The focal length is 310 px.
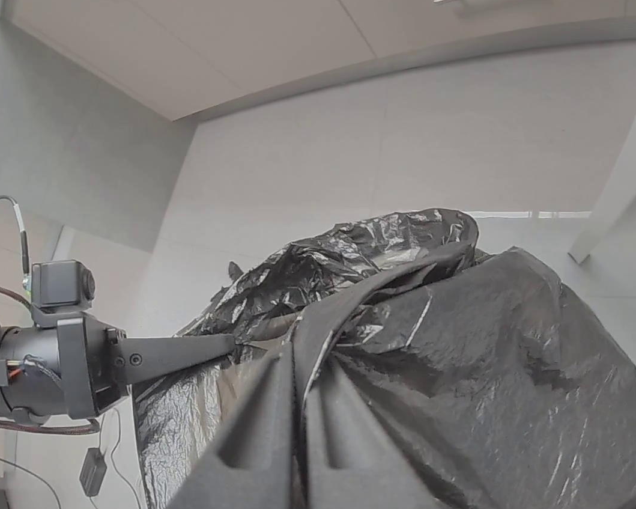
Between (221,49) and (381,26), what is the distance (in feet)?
1.166

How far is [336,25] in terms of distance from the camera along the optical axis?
0.459m

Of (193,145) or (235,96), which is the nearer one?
(235,96)

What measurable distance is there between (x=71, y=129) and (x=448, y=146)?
0.997 m

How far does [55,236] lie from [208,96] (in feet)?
6.358

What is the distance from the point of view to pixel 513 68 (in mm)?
477

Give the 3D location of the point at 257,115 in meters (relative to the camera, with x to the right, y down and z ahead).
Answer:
(-0.184, -0.420, 0.870)

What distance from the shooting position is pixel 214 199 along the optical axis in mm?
883

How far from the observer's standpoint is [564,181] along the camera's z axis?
415mm

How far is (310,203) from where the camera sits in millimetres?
684

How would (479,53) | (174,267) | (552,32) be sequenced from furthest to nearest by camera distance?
(174,267)
(479,53)
(552,32)

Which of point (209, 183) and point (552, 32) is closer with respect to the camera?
point (552, 32)

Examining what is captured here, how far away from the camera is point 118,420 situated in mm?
885

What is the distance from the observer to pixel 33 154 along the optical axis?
622 mm

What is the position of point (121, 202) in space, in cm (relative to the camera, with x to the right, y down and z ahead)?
(-63.4, -14.5, 87.8)

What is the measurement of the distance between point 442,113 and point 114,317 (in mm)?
1261

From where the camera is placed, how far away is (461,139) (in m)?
0.522

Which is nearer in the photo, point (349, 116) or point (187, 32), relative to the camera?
point (187, 32)

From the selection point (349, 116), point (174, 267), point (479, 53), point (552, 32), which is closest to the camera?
point (552, 32)

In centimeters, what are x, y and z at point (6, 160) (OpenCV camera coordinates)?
(-82.8, -20.2, 56.1)

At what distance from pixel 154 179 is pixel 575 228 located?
1.133m

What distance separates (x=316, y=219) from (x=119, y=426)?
0.950 m

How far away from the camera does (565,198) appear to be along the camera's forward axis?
0.411 metres
